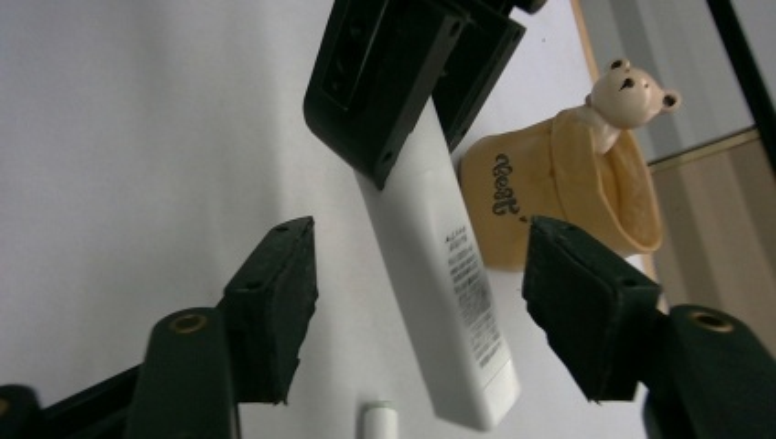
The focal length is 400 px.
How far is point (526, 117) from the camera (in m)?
0.311
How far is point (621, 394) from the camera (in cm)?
7.2
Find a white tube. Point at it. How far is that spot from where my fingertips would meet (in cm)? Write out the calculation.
Where the fingertips would meet: pixel (418, 249), depth ≈ 11.2 cm
White tube: pixel (421, 224), depth ≈ 9.4 cm
Ahead = object depth − fingertip depth = 9.4 − 11.2 = -1.8 cm
Right of the fingertips ≈ -0.1 cm
Down from the fingertips ≈ -0.7 cm
Straight-line distance = √(ahead² + right² + down²) = √((-1.8)² + (-0.1)² + (-0.7)²) = 1.9 cm
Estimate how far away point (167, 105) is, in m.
0.139
